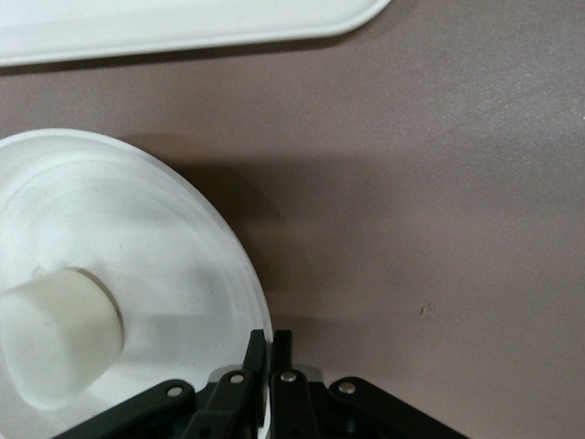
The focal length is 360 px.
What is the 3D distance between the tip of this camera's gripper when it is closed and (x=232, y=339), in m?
0.023

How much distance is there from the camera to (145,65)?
16.6 cm

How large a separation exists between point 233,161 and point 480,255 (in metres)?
0.118

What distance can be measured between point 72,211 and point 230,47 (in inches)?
4.62

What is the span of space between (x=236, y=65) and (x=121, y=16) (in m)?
0.057

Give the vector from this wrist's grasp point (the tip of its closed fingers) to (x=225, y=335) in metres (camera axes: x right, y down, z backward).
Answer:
(-0.024, -0.002, -0.013)

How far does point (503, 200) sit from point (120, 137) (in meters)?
0.180

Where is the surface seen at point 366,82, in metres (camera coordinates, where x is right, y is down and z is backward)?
(0.030, -0.058, -0.147)

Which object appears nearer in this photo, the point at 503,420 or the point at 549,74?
the point at 549,74

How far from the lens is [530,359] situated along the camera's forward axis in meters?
0.156

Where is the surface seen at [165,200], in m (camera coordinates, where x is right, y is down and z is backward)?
(-0.061, -0.010, -0.167)

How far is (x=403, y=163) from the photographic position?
0.495ft

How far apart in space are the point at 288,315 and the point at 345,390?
0.072m

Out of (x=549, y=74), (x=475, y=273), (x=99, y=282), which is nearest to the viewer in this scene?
(x=549, y=74)

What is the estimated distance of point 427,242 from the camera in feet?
0.510

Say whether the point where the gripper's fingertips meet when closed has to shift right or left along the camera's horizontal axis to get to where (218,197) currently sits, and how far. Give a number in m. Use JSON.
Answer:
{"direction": "left", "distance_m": 0.026}

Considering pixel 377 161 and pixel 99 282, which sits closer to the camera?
pixel 377 161

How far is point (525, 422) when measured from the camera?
0.534 ft

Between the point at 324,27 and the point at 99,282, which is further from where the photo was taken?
the point at 99,282

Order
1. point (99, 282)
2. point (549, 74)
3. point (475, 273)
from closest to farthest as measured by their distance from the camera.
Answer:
point (549, 74) → point (475, 273) → point (99, 282)

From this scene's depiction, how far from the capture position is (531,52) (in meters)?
0.133

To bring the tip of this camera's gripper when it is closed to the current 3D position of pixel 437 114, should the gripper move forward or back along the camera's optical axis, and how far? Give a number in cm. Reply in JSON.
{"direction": "back", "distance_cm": 2.0}

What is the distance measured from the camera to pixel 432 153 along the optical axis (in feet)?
0.484

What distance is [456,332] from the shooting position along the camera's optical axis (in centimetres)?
16.1

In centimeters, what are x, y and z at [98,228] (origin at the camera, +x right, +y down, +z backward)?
(-10.3, 0.4, -18.4)

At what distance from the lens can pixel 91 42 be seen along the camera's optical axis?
16.5 centimetres

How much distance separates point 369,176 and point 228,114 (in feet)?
0.230
